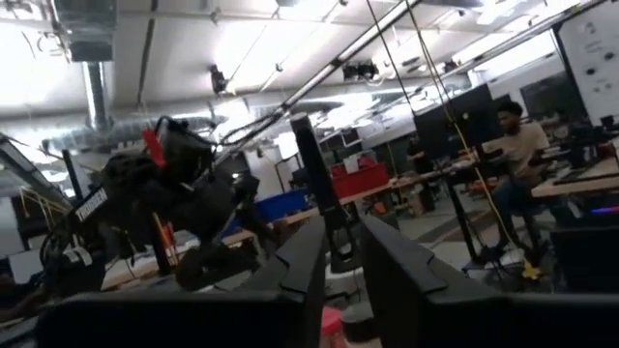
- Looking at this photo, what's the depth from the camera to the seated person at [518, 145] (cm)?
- 232.0 centimetres
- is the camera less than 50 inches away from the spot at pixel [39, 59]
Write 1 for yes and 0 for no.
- 0
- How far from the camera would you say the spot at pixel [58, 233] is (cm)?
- 55.6 centimetres
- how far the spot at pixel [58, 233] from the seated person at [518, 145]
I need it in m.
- 2.674 metres
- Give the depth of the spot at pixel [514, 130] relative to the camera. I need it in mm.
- 2340 millimetres
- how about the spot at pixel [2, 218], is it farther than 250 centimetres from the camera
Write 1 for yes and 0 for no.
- 1
